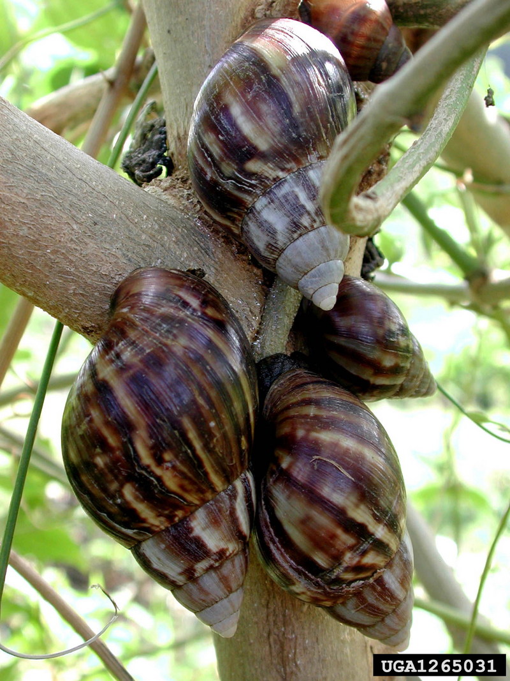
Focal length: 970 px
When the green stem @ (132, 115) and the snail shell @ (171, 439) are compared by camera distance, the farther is the green stem.
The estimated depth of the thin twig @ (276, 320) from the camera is 0.223 m.
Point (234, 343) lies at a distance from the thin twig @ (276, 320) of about 0.023 m.
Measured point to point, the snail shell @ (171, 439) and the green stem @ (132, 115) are 0.108 m apart.
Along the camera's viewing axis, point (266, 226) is 0.206 m out.
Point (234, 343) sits 0.202 m from the camera.
